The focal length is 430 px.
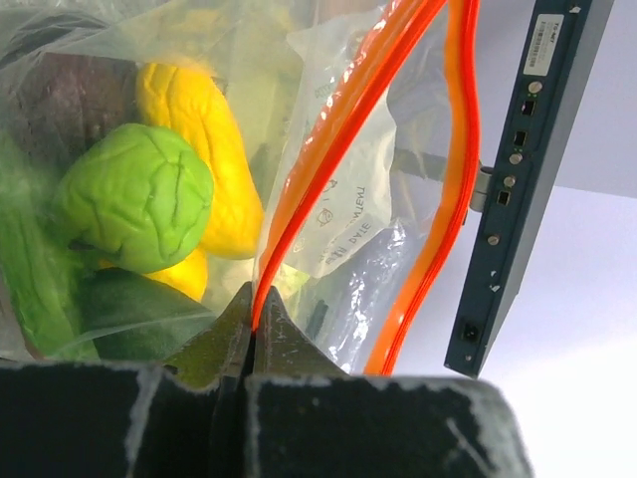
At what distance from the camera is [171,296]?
0.716 feet

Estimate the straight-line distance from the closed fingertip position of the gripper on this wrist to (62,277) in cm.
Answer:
11.7

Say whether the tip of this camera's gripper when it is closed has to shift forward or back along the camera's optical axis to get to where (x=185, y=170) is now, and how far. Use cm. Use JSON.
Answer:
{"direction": "forward", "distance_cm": 4.6}

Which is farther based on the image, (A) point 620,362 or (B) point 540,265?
(B) point 540,265

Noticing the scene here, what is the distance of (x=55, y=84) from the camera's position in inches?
8.68

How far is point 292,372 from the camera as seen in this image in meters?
0.075

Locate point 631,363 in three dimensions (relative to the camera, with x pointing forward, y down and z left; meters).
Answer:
(0.830, 0.228, -0.569)

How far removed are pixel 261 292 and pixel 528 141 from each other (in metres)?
0.399

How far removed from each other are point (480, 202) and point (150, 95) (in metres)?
0.408

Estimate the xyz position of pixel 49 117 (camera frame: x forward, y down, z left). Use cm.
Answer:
(21.7, -6.5, 14.4)

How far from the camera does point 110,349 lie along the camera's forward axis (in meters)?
0.204

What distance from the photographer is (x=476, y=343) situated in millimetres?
551

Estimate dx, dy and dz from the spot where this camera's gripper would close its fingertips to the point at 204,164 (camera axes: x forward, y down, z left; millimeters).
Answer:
(60, -55, 37)

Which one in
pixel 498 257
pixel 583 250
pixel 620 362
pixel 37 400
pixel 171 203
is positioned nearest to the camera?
pixel 37 400

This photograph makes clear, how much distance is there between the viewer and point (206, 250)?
0.240m

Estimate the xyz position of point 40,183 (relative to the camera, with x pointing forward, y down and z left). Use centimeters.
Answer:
(20.2, -2.8, 13.9)

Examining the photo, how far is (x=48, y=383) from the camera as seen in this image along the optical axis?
3.1cm

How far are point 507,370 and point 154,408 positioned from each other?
37.30 inches

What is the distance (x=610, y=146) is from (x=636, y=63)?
0.666ft

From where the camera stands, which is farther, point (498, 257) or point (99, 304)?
point (498, 257)

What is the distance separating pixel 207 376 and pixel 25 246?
0.585 ft

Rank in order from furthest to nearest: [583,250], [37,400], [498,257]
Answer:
[583,250] > [498,257] > [37,400]

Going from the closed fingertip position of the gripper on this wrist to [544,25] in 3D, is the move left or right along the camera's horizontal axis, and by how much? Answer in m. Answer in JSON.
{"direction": "right", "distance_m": 0.220}

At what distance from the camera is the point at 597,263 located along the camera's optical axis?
927mm

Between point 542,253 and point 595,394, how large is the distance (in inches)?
11.44

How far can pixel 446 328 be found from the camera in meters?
0.930
